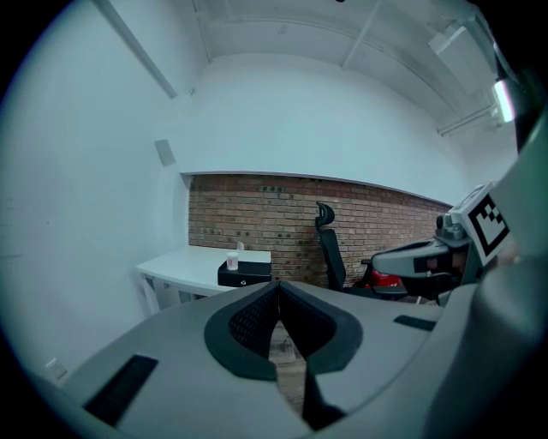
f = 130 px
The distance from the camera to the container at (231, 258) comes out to 55.6 centimetres.
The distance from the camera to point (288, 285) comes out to 10.1 centimetres.
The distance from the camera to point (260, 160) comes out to 96.3 centimetres.
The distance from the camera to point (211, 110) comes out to 91.1 centimetres.
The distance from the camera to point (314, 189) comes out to 113.8 centimetres.
